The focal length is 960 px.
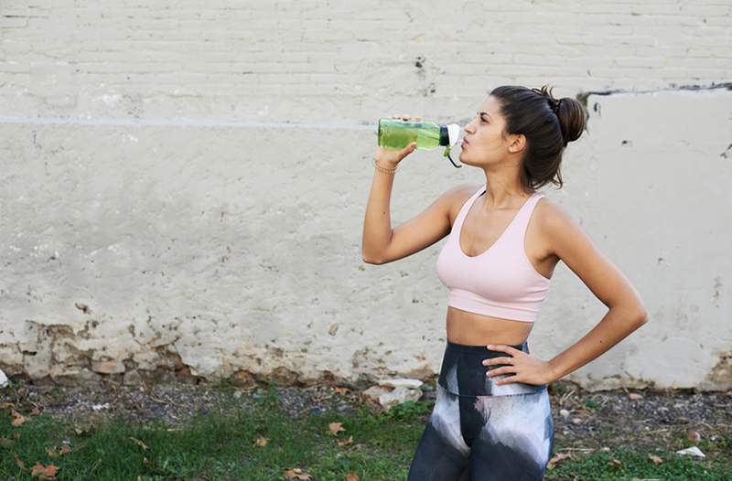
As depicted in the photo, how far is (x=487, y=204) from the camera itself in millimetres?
2990

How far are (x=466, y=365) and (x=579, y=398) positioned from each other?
3.34m

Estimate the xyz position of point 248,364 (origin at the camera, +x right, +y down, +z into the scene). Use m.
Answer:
(-0.73, 0.77, 5.98)

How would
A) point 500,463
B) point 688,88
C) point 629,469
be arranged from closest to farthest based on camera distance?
point 500,463, point 629,469, point 688,88

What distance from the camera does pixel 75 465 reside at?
4.73 metres

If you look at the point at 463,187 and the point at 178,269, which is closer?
the point at 463,187

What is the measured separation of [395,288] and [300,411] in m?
0.95

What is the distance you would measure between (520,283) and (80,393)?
13.0 ft

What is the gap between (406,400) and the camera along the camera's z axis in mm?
5684

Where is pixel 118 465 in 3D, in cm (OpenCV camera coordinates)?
(-120, 110, 465)

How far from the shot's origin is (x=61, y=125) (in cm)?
576

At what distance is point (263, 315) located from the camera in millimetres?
5922

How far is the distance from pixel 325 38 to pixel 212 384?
225cm

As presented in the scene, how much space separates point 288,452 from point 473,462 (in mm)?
2358

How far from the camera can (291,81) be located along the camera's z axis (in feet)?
19.0

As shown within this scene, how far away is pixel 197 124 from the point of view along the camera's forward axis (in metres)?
5.77

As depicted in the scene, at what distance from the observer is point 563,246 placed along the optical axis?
277 cm

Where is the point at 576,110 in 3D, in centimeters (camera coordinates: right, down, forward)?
(64, -40, 291)

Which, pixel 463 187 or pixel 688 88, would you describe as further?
pixel 688 88

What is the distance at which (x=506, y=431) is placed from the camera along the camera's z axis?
278 cm

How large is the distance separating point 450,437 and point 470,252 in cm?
56

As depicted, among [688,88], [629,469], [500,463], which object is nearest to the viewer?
[500,463]

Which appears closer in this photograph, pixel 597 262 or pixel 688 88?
pixel 597 262
